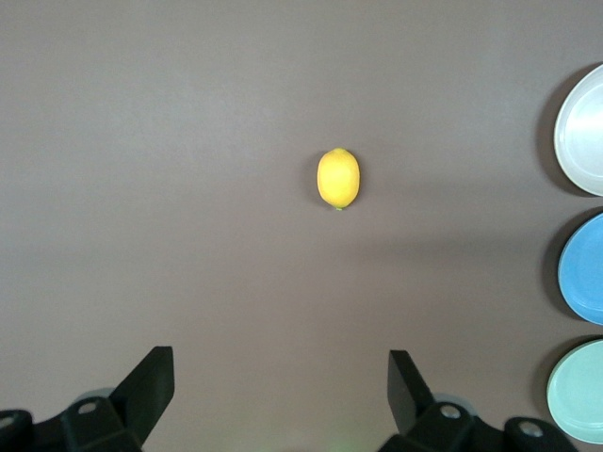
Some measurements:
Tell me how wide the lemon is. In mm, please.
63 millimetres or so.
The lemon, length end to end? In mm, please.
It comes to about 90 millimetres.
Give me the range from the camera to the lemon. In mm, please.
Looks like 522 millimetres.
